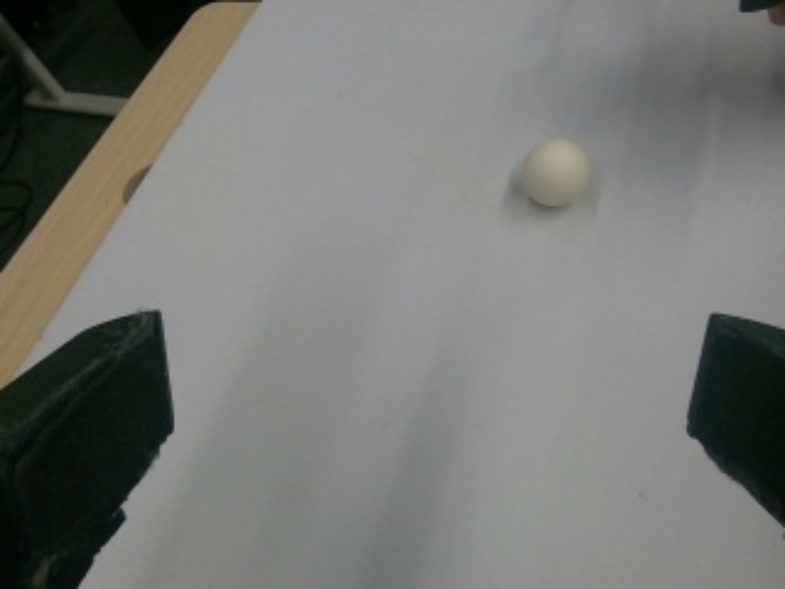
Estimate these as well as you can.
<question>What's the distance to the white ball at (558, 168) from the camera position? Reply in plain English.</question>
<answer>In this image, the depth of the white ball at (558, 168) is roughly 30.7 cm.</answer>
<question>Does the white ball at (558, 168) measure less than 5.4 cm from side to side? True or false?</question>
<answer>True.</answer>
